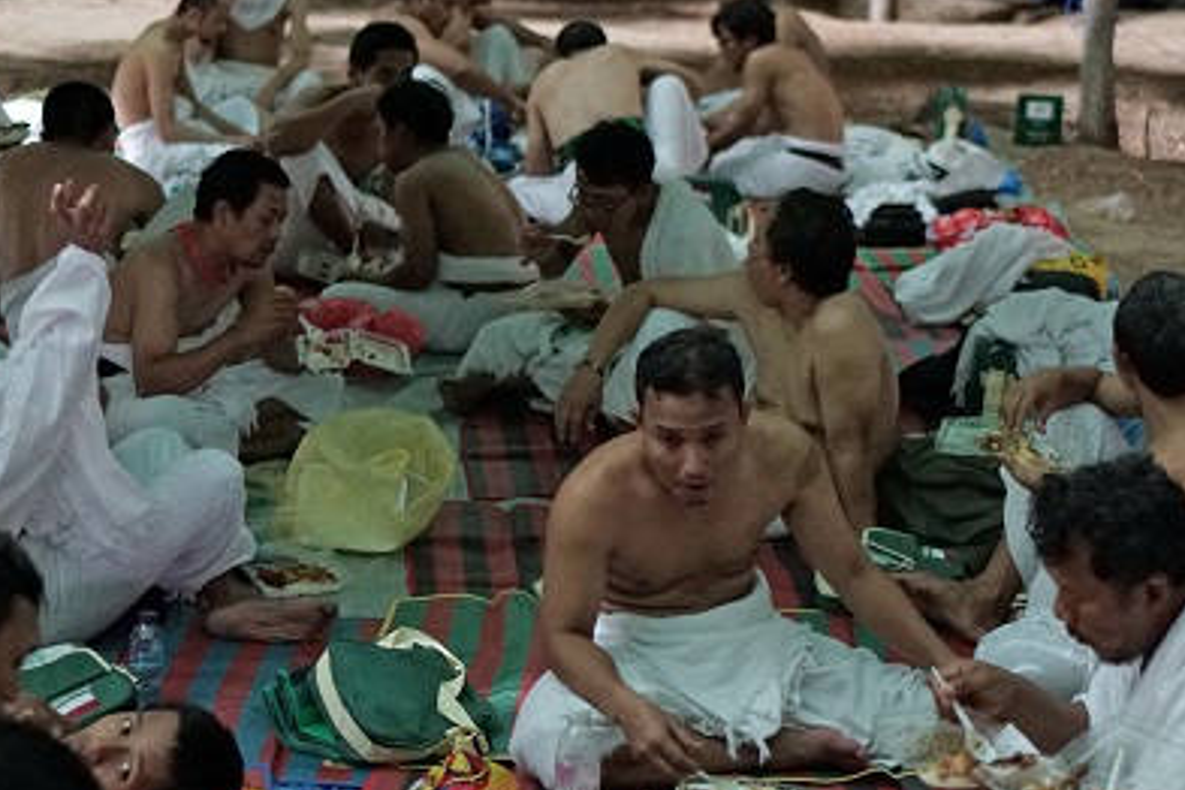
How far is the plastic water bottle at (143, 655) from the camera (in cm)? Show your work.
Endpoints: (142, 609), (150, 700)
Real size ≈ 24.5 cm
Size in the image = sqrt((150 - 142)^2 + (700 - 609)^2) = 91 px
Focal length ≈ 2410 px
Distance = focal length * real size / size in the image = 2410 * 24.5 / 91 = 648.8 cm
